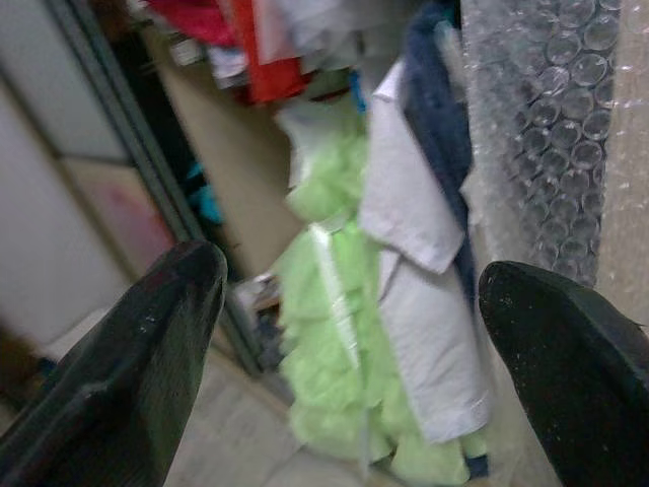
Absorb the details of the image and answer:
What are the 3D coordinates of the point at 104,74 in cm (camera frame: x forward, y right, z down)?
(77.8, -41.7, -31.7)

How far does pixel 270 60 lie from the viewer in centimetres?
47.5

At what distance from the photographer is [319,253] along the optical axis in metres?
0.634

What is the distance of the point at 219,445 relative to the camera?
1.001 metres

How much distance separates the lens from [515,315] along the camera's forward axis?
0.088m

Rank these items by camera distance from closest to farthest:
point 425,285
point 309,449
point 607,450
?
1. point 607,450
2. point 425,285
3. point 309,449

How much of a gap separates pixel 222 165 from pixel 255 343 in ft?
1.453

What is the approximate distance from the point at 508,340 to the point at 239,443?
1042 mm

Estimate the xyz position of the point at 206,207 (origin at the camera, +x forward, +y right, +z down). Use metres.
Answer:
(0.933, -0.270, -0.079)

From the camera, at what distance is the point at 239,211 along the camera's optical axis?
89.0 centimetres

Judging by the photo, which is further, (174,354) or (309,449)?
(309,449)

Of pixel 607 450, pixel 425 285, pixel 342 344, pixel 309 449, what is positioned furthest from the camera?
pixel 309 449

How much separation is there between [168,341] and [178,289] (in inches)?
0.39

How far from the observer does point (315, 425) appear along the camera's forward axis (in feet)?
2.353

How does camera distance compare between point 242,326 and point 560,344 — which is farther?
point 242,326

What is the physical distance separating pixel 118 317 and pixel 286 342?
672mm

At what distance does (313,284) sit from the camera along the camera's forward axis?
65.4 centimetres

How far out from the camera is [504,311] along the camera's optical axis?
94mm

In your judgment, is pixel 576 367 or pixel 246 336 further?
pixel 246 336

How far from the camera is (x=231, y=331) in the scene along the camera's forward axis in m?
1.022

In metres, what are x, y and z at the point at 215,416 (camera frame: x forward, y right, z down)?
(1.075, -0.289, 0.453)

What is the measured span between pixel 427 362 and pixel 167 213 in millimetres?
641

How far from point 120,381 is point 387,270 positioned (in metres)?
0.406
